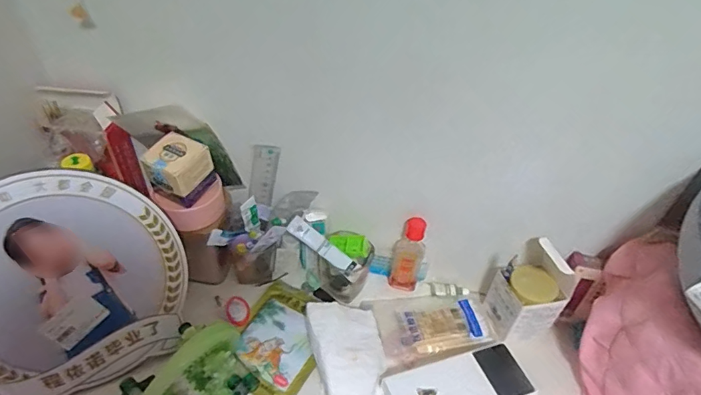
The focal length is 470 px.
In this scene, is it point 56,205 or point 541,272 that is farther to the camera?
point 541,272

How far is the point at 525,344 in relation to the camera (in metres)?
0.589

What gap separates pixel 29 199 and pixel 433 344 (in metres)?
0.463

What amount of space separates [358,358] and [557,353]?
245 mm

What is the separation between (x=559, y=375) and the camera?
0.562 meters

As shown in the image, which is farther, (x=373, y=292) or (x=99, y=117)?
(x=373, y=292)

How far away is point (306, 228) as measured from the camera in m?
0.571

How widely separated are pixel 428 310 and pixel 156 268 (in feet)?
1.105

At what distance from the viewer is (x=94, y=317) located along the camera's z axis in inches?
18.85

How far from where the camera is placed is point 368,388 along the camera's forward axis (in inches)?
19.80

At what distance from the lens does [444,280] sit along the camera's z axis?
63.6 centimetres

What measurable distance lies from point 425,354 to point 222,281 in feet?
0.900

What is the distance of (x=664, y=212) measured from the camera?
51.3 centimetres

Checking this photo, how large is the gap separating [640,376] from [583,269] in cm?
11.8

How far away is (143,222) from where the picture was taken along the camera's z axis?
18.98 inches

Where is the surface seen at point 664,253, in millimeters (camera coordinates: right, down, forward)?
(312, 58, 504)

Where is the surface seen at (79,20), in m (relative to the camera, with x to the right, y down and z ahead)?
(-0.279, -0.180, 0.469)

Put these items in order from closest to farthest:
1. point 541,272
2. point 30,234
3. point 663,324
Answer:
1. point 30,234
2. point 663,324
3. point 541,272

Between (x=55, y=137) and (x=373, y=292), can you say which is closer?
(x=55, y=137)

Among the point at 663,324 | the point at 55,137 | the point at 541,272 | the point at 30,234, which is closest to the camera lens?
the point at 30,234

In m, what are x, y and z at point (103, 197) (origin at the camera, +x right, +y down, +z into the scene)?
(-0.252, 0.000, 0.459)

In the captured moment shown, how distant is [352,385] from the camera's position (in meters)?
0.498

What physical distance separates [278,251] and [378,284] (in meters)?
0.142
